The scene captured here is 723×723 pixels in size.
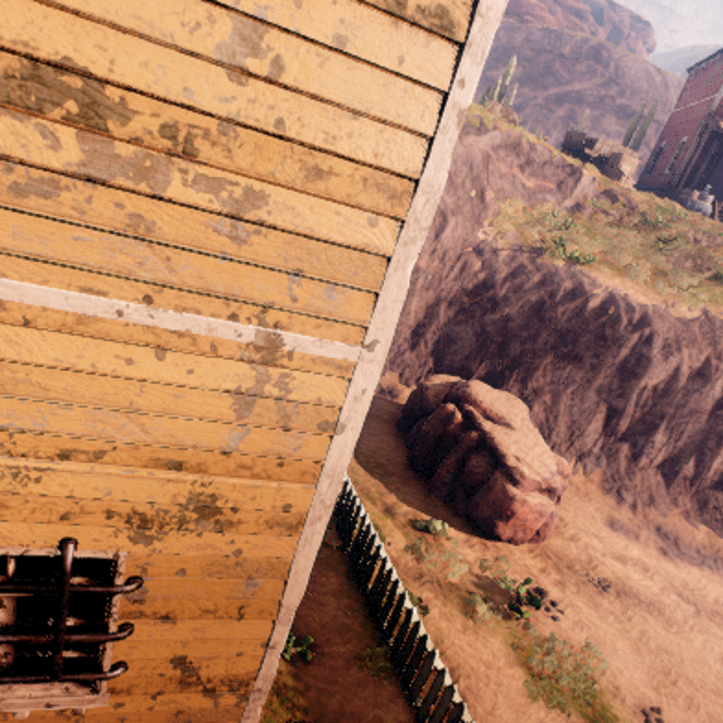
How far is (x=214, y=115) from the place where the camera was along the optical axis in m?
2.98

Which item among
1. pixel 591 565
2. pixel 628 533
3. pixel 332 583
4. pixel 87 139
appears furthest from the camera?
pixel 628 533

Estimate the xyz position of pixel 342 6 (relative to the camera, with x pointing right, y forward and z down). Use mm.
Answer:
(-94, 2986, -1604)

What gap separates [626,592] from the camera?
11266 millimetres

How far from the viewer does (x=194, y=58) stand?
114 inches

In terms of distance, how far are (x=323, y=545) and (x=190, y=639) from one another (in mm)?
5634

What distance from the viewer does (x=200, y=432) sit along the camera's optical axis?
362cm

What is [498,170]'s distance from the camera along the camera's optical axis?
912 inches

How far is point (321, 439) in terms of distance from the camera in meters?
3.92

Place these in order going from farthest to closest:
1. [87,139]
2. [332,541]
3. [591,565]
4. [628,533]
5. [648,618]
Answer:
[628,533], [591,565], [648,618], [332,541], [87,139]

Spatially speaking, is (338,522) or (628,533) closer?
(338,522)

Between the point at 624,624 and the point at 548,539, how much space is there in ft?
7.82

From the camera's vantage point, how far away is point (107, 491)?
358cm

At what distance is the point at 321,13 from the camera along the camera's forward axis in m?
2.97

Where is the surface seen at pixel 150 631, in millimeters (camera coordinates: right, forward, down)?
(-1584, 4139, 2031)

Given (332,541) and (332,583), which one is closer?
(332,583)

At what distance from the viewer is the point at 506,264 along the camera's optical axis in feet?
62.8

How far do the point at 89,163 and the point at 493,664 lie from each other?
8.34 meters

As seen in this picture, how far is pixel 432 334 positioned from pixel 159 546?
15192mm

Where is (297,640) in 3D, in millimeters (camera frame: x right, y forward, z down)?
(-879, 7662, 3874)

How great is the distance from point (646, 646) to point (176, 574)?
30.5ft

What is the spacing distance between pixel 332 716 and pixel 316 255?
5.95m

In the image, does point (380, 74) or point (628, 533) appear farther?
point (628, 533)
